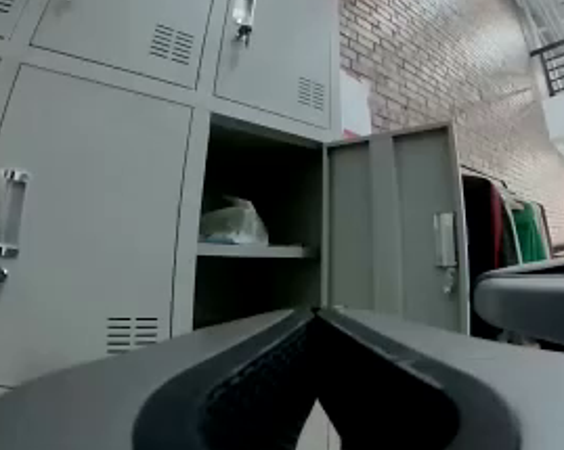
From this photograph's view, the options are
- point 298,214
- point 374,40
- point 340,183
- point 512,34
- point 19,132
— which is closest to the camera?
point 19,132

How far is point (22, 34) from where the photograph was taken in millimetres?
320

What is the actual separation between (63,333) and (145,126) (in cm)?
29.8

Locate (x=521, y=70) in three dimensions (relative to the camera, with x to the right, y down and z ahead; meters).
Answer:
(3.184, -1.952, 3.182)

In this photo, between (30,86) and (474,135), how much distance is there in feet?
8.051

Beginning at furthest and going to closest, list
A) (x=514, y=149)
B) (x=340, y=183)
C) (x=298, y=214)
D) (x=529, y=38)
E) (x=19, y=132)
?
(x=529, y=38) → (x=514, y=149) → (x=298, y=214) → (x=340, y=183) → (x=19, y=132)

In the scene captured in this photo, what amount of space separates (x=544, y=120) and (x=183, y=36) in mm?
5151

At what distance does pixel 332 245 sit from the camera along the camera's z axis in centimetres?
60.2

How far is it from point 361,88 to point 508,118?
2269 mm

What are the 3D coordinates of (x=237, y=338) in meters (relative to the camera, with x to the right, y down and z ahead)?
(-0.013, 0.034, 0.094)

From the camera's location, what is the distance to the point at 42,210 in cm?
35.1

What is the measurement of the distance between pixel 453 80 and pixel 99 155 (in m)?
2.271

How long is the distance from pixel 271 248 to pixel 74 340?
1.147ft

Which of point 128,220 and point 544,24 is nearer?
point 128,220

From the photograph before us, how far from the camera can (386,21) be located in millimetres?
1462

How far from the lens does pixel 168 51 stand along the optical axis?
1.452 feet

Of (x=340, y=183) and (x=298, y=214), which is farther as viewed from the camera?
(x=298, y=214)

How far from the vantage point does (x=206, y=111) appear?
0.478 meters

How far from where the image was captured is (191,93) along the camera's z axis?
0.464 meters

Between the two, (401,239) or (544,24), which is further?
(544,24)

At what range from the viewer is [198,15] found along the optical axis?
46.9 cm

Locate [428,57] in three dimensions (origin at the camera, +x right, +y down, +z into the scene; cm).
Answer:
(93.6, -104.7, 169.2)

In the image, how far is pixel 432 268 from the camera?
0.483 meters
